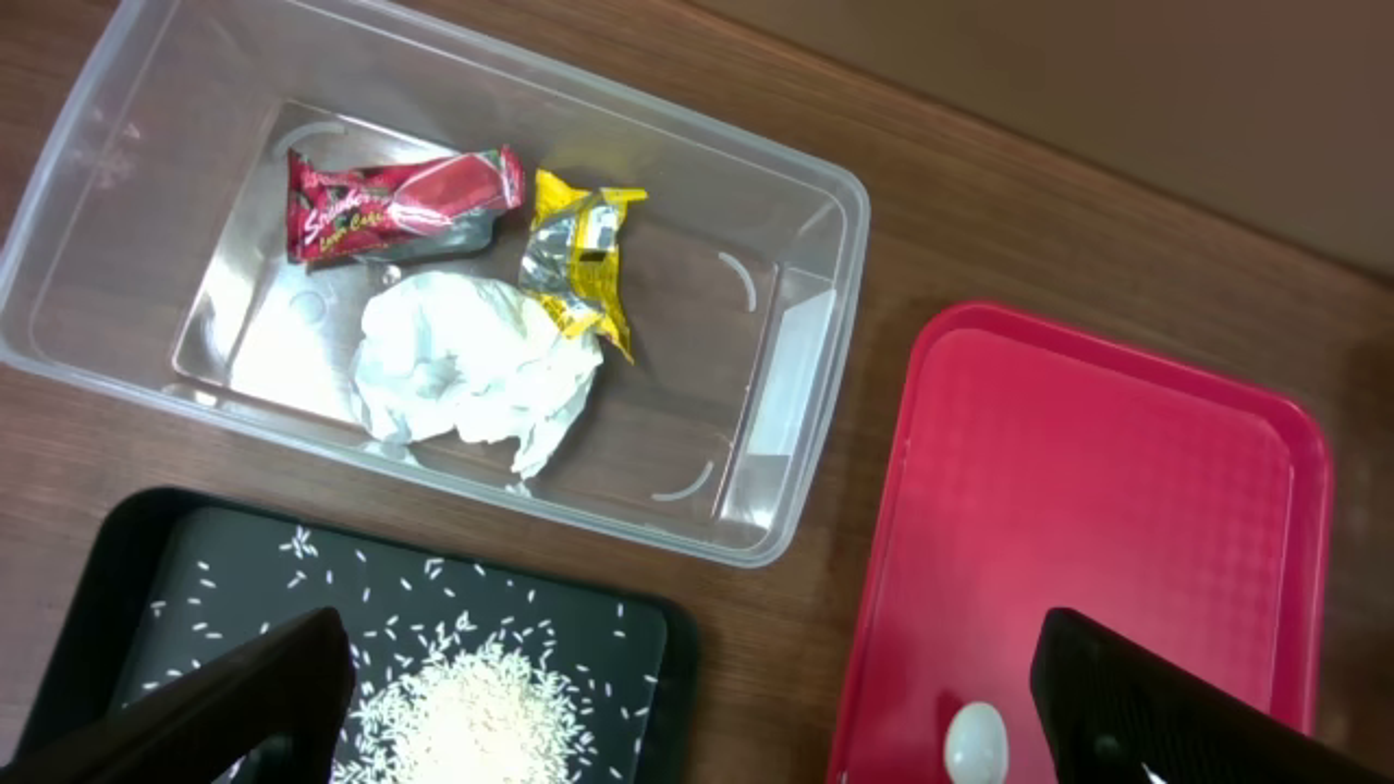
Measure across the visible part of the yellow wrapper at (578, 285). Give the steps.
True size ≈ 6.9 cm
Edges: (575, 336), (586, 193)
Size in the image = sqrt((586 - 575)^2 + (336 - 193)^2) = 143 px
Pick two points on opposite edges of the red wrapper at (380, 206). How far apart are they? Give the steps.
True size ≈ 11.5 cm
Edges: (288, 208), (519, 203)
Size in the image = sqrt((519 - 288)^2 + (208 - 203)^2) = 231 px
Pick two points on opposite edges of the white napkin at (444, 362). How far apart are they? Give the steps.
True size ≈ 11.0 cm
Edges: (365, 341), (584, 399)
Size in the image = sqrt((584 - 365)^2 + (399 - 341)^2) = 227 px
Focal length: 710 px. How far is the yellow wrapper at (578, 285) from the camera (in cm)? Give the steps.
Distance = focal length * true size / size in the image = 710 * 6.9 / 143 = 34.3 cm
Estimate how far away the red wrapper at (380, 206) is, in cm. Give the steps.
Distance = focal length * true size / size in the image = 710 * 11.5 / 231 = 35.3 cm
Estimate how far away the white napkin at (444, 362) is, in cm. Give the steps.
Distance = focal length * true size / size in the image = 710 * 11.0 / 227 = 34.4 cm
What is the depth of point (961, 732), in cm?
39.6
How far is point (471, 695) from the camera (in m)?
0.353
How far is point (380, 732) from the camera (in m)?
0.344
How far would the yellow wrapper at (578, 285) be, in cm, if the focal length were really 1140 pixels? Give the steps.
Distance = focal length * true size / size in the image = 1140 * 6.9 / 143 = 55.0 cm
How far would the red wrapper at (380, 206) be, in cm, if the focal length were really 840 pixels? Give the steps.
Distance = focal length * true size / size in the image = 840 * 11.5 / 231 = 41.8 cm
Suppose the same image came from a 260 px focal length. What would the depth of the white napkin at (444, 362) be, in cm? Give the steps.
Distance = focal length * true size / size in the image = 260 * 11.0 / 227 = 12.6 cm
